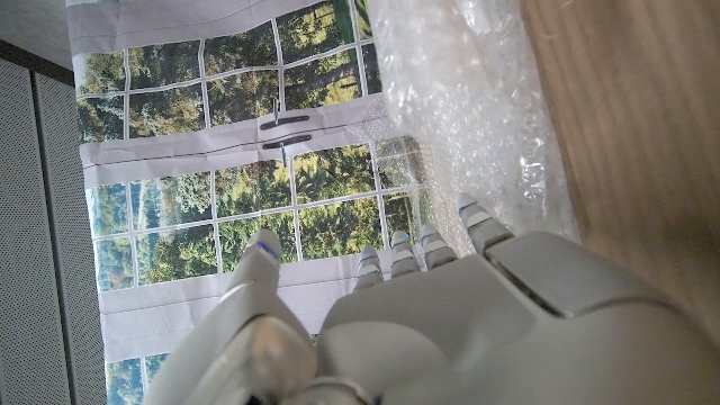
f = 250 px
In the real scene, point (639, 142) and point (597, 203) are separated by 3.2 cm, point to point.
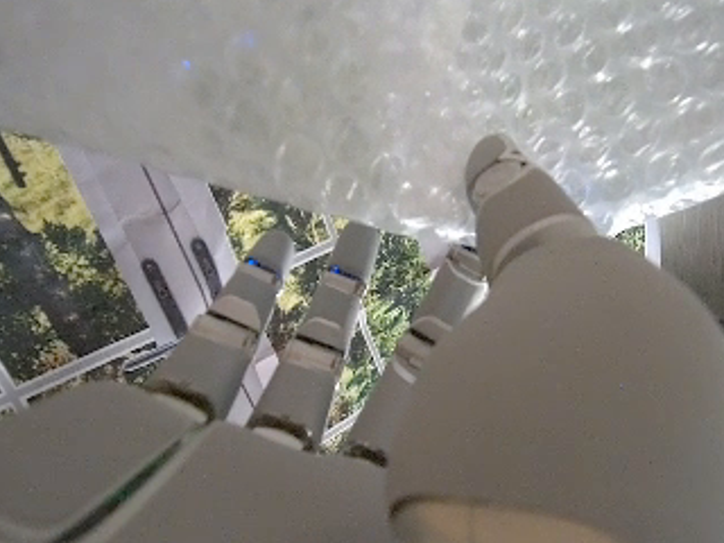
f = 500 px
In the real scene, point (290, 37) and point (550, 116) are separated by 7.2 cm, point to point.
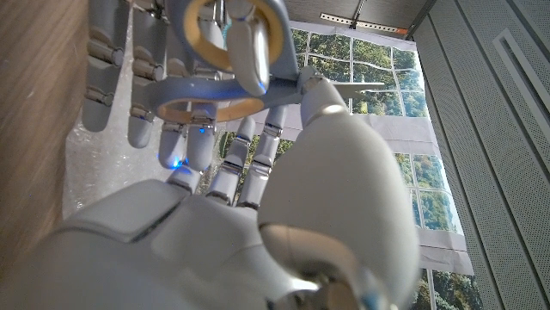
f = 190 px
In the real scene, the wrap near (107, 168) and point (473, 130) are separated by 173.7 cm, point to point.
